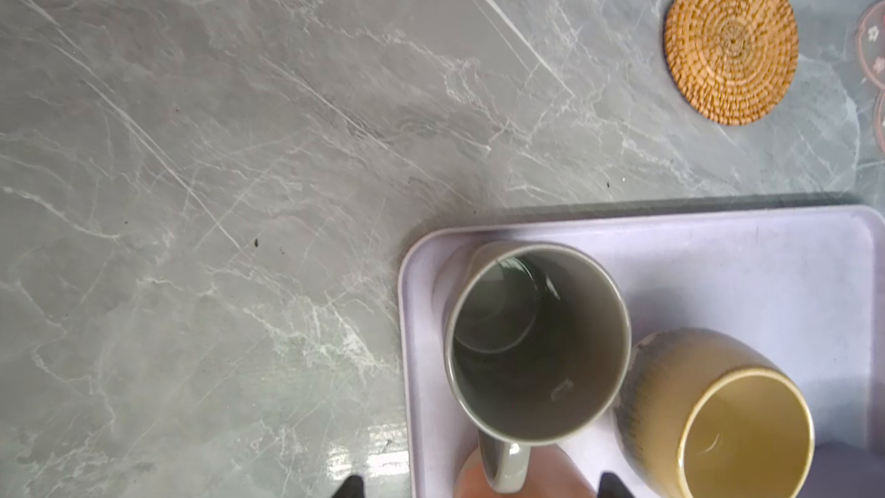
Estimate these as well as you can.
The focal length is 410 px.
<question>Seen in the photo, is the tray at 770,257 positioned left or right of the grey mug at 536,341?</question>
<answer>right</answer>
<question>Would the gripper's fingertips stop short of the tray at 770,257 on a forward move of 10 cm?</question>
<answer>Yes.</answer>
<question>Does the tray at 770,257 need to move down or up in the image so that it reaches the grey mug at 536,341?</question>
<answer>down</answer>
